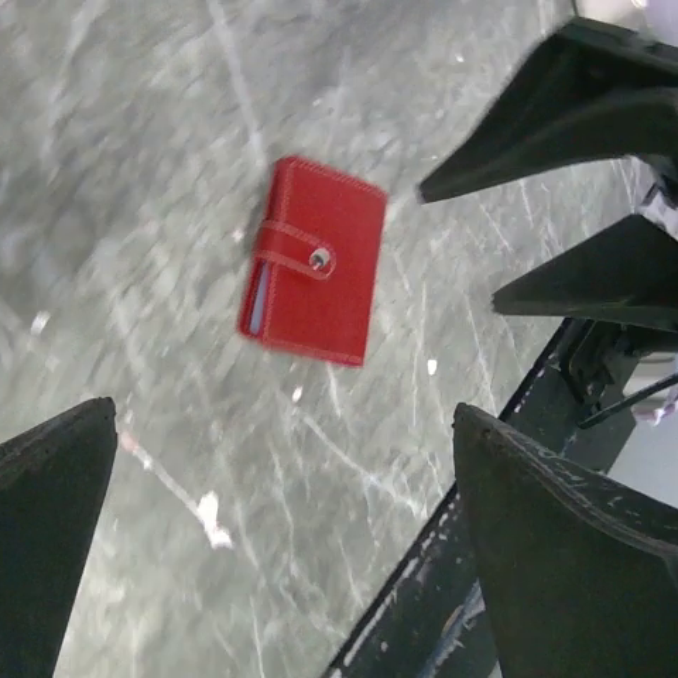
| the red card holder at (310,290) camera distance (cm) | 33 |
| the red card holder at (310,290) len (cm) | 10 |
